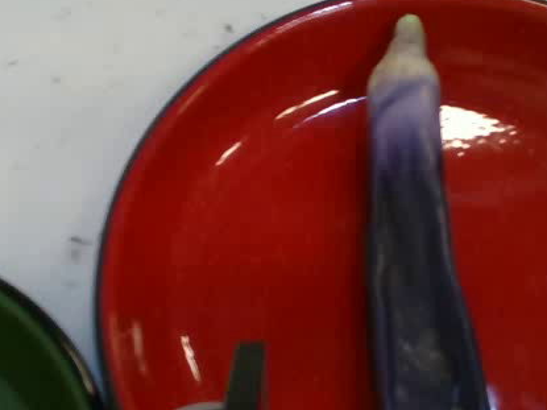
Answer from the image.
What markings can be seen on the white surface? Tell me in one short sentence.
It has a few scattered small dark specks and smudges.
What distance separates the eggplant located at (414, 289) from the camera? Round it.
11 in
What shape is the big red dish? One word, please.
Round
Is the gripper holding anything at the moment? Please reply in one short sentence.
No, the gripper doesn't appear to be holding anything.
